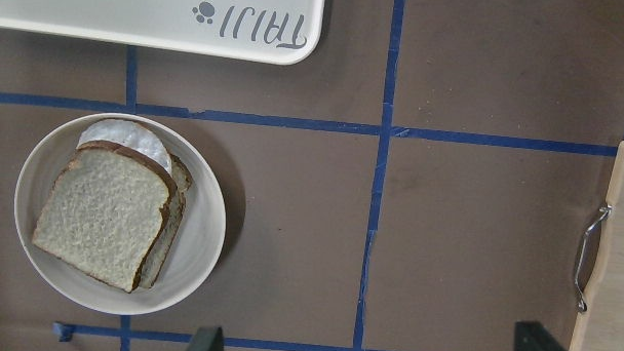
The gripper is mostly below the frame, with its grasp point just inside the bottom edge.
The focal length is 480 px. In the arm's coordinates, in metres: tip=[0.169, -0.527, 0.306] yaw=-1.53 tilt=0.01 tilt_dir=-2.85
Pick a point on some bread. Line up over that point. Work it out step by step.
Bread: at (103, 208)
Spot straight below the gripper: (342, 183)
Gap right in the image ≈ -0.218 m
Gap up in the image ≈ -0.012 m
Image right, in the arm's axes = (cos(yaw), sin(yaw)) = (cos(-1.53), sin(-1.53)) = (0.041, -0.999)
Image up, in the arm's axes = (-sin(yaw), cos(yaw)) = (0.999, 0.041)
Move = gap right × image right + gap up × image up = -0.218 × (0.041, -0.999) + (-0.012) × (0.999, 0.041) = (-0.021, 0.217) m
New position = tip + move = (0.169, -0.527) + (-0.021, 0.217) = (0.148, -0.310) m
Length of the move = √((-0.021)² + 0.217²) = 0.218 m
Lined up to begin with (within 0.02 m)? 0.218 ≥ 0.02, so no
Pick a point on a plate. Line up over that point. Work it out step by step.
Plate: at (205, 224)
Spot straight below the gripper: (342, 183)
Gap right in the image ≈ -0.135 m
Gap up in the image ≈ -0.037 m
Image right, in the arm's axes = (cos(yaw), sin(yaw)) = (cos(-1.53), sin(-1.53)) = (0.041, -0.999)
Image up, in the arm's axes = (-sin(yaw), cos(yaw)) = (0.999, 0.041)
Move = gap right × image right + gap up × image up = -0.135 × (0.041, -0.999) + (-0.037) × (0.999, 0.041) = (-0.042, 0.133) m
New position = tip + move = (0.169, -0.527) + (-0.042, 0.133) = (0.127, -0.394) m
Length of the move = √((-0.042)² + 0.133²) = 0.139 m
Lined up to begin with (within 0.02 m)? 0.139 ≥ 0.02, so no
